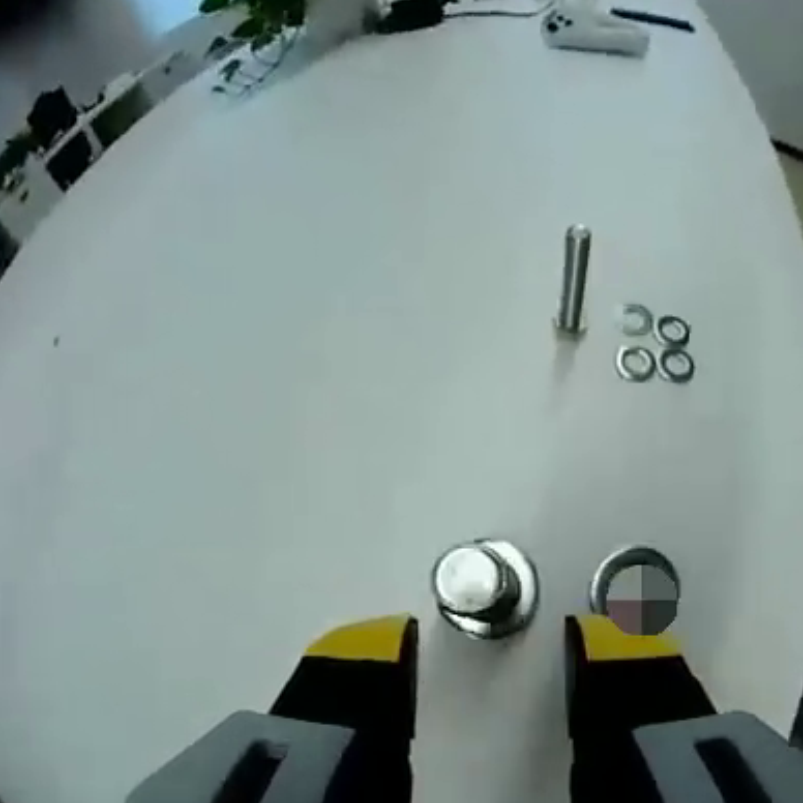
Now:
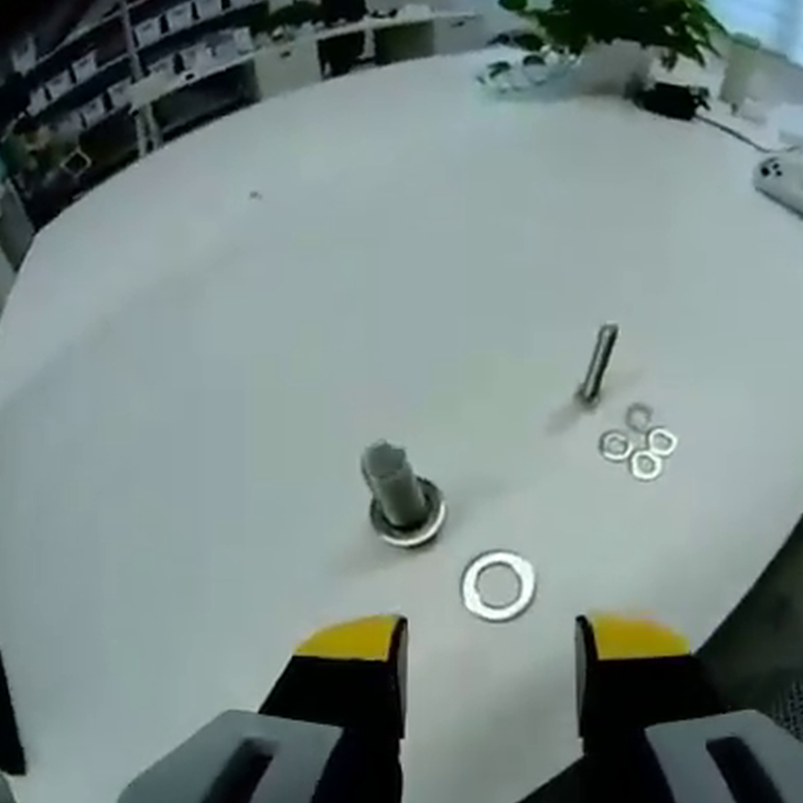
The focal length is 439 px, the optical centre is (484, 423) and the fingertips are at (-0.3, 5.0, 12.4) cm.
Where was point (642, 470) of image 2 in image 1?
[674, 371]
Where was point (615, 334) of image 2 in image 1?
[588, 239]
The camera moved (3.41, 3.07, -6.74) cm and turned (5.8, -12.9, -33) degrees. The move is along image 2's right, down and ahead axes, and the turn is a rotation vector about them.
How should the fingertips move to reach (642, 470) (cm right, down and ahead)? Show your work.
Same point in image 1: (674, 371)
Lens distortion: small
Without the rotation = (674, 371) rotated by (-5.8, 12.9, 33) degrees = (787, 568)
Disparity in x = 787 - 642 = 145 px
Pixels from centre = 787 - 484 = 303 px
Depth = (focal length * move right - pixels from centre * move ahead) / disparity = (439 * 3.41 - 303 * (-6.74)) / 145 = (1496.99 - (-2042.22)) / 145 = 3539.21 / 145 = 24.4 cm
Right of the camera ≈ 9.2 cm
Down from the camera ≈ 2.8 cm
From the fingertips = (right, down, depth) - fingertips = (9.2, 2.8, 24.4) - (-0.3, 5.0, 12.4) = (9.5, -2.2, 12.0) cm
Between the fingers? no
